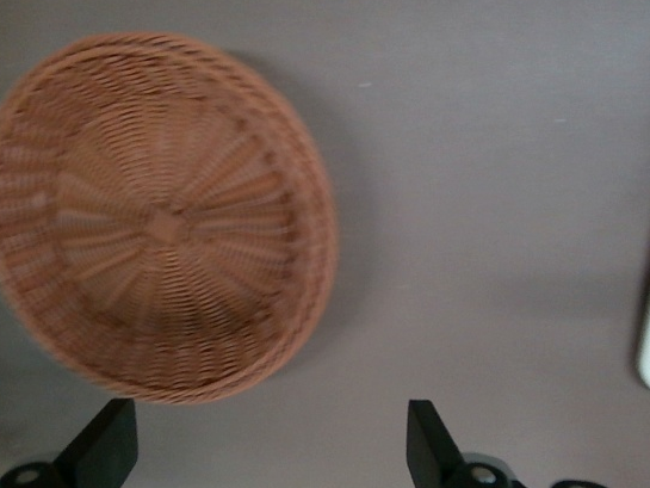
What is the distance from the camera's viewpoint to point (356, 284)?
405 millimetres

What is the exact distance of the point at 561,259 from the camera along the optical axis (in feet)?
1.27

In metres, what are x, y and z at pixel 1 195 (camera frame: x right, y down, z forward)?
(-0.266, -0.040, 0.371)

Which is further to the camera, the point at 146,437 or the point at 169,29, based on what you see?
the point at 146,437

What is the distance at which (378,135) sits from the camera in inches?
14.73

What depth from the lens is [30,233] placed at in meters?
0.39

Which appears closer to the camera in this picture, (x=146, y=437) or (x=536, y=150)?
(x=536, y=150)

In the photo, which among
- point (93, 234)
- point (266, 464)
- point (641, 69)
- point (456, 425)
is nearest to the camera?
point (641, 69)

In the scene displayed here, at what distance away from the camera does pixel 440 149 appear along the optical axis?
37.3cm

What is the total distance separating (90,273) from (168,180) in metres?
0.12

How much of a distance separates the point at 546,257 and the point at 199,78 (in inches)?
12.16

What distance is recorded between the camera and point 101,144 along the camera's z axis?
0.38 meters

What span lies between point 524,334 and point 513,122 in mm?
180

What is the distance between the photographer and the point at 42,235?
1.312 ft

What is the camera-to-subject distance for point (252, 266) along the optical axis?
1.290 ft

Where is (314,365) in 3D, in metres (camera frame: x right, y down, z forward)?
(-0.010, 0.114, 0.428)

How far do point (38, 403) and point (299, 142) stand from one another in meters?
0.39

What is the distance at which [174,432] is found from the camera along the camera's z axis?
1.508 feet

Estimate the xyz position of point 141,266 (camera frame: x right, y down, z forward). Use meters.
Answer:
(-0.163, 0.020, 0.405)

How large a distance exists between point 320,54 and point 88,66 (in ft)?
0.57

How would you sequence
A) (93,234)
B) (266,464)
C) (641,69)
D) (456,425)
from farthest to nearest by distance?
1. (266,464)
2. (456,425)
3. (93,234)
4. (641,69)

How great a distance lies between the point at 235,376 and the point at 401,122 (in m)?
0.24
